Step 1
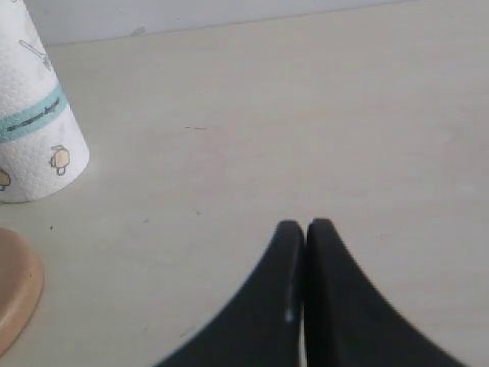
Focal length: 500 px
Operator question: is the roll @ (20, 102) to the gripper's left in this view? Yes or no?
Yes
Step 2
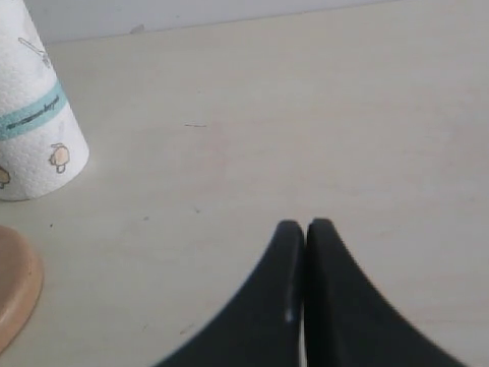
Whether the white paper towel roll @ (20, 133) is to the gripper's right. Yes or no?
No
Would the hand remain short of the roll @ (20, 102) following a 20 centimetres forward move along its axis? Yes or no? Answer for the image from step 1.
Yes
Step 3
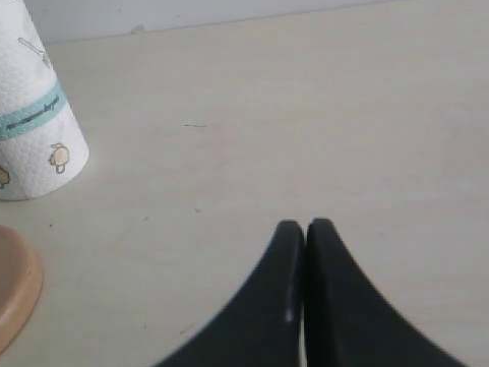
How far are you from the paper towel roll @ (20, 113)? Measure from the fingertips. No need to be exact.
approx 34 centimetres
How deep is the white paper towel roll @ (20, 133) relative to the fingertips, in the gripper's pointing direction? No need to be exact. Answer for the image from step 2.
Around 26 centimetres forward.
